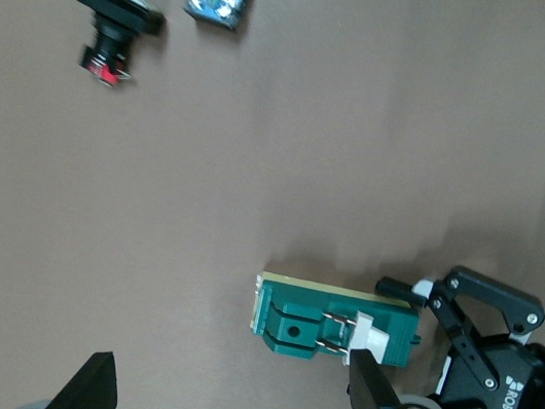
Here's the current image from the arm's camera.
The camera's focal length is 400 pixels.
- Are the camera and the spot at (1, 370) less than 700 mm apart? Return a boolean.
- True
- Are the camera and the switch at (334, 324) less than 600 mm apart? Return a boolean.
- True
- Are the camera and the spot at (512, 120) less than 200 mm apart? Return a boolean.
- False
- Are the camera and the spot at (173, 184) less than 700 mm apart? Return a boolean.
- True
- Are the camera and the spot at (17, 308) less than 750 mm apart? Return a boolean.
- True
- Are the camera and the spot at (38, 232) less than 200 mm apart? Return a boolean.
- False
